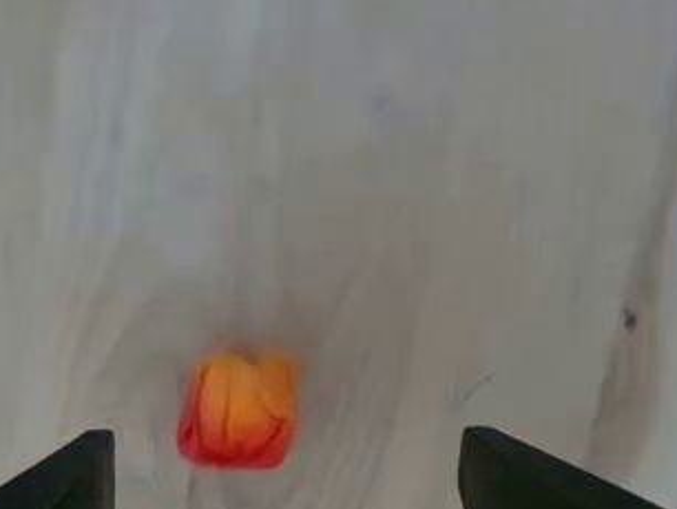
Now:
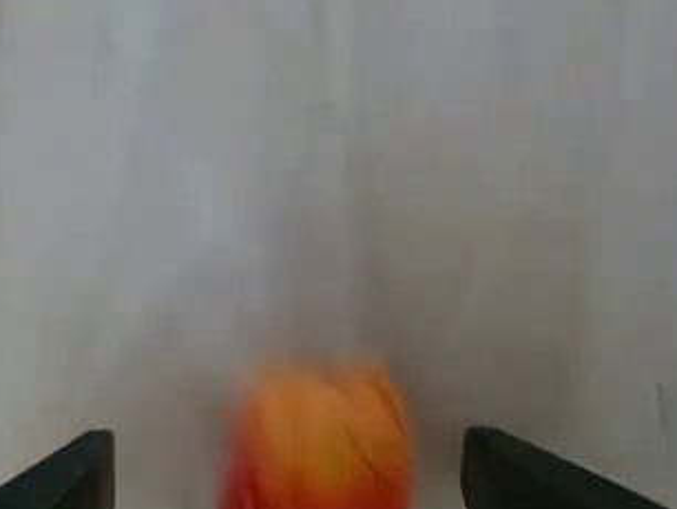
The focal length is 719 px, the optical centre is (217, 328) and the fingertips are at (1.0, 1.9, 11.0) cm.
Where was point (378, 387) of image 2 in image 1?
[283, 368]
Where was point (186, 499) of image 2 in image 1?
[153, 427]
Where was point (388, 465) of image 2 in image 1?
[283, 415]
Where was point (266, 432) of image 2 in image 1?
[207, 389]
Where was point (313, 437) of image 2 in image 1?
[237, 393]
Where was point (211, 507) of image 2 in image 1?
[169, 432]
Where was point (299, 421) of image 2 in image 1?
[230, 383]
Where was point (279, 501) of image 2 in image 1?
[214, 431]
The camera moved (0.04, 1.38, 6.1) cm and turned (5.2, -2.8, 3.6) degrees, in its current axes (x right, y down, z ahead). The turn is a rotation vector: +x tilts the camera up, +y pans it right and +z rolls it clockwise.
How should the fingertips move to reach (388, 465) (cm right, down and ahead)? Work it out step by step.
Same point in image 1: (283, 415)
Lens distortion: small
With the camera's turn undone = (283, 415) rotated by (-5.2, 2.8, -3.6) degrees = (327, 477)
Shift in x = 327 - 388 = -61 px
Pixels from centre = 327 - 217 = 110 px
Depth = (focal length * move right - pixels from centre * move ahead) / shift = (719 * 0.04 - 110 * 6.1) / (-61) = (28.76 - 671) / (-61) = -642.24 / (-61) = 10.5 cm
Right of the camera = (x - centre x) * depth / focal length = (388 - 217) * 10.5 / 719 = 2.5 cm
Down from the camera = (y - centre y) * depth / focal length = (465 - 328) * 10.5 / 719 = 2.0 cm
From the fingertips = (right, down, depth) - fingertips = (2.5, 2.0, 10.5) - (1.0, 1.9, 11.0) = (1.5, 0.1, -0.5) cm
Between the fingers? yes
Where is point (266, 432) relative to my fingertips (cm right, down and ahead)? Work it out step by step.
Same point in image 1: (207, 389)
Lens distortion: small
With the camera's turn undone = (207, 389) rotated by (-5.2, 2.8, -3.6) degrees = (248, 455)
Shift in y = 455 - 432 = 23 px
Pixels from centre = 455 - 328 = 127 px
Depth = (focal length * move down - pixels from centre * move ahead) / shift = (719 * 1.38 - 127 * 6.1) / 23 = (992.22 - 774.7) / 23 = 217.52 / 23 = 9.5 cm
Right of the camera = (x - centre x) * depth / focal length = (266 - 217) * 9.5 / 719 = 0.6 cm
Down from the camera = (y - centre y) * depth / focal length = (432 - 328) * 9.5 / 719 = 1.4 cm
From the fingertips = (right, down, depth) - fingertips = (0.6, 1.4, 9.5) - (1.0, 1.9, 11.0) = (-0.4, -0.5, -1.5) cm
Between the fingers? maybe
